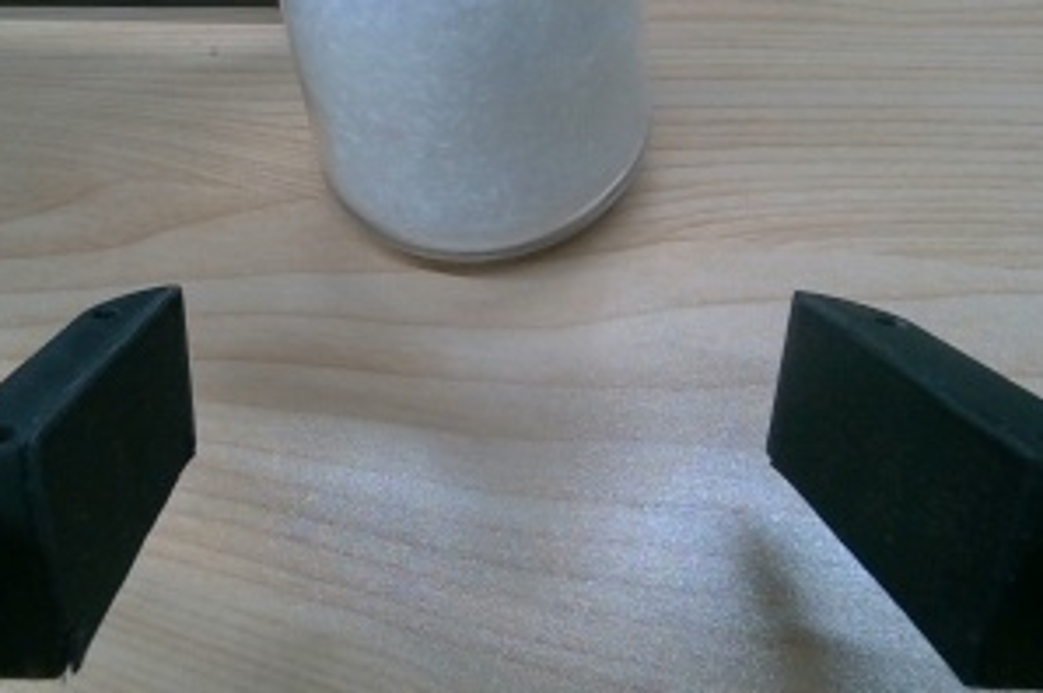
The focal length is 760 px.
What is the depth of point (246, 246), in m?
0.189
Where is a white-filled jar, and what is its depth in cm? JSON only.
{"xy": [463, 47], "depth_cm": 13.3}
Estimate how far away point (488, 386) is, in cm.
15.3
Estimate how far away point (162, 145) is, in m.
0.219
